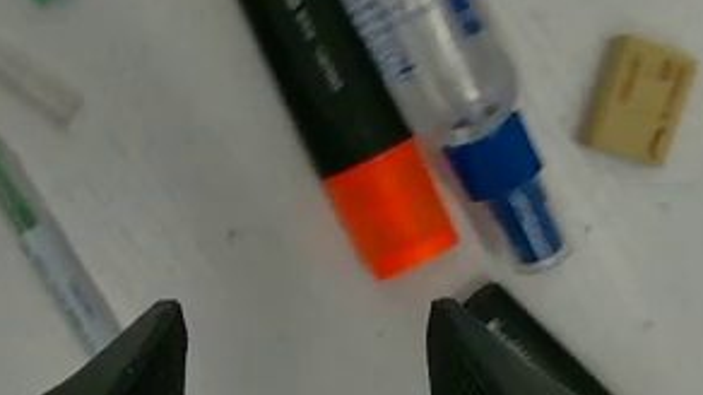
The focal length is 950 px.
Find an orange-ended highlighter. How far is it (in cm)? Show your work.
Pixel: (328, 104)
Endpoints: (290, 110), (376, 67)
Apparent span = sqrt((376 - 290)**2 + (110 - 67)**2) = 96 px
Actual span ~ 2.5 cm
Distance = focal length * actual span / apparent span = 950 * 2.5 / 96 = 24.7 cm
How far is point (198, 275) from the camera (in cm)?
26.8
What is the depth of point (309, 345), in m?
0.272
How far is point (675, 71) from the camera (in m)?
0.256
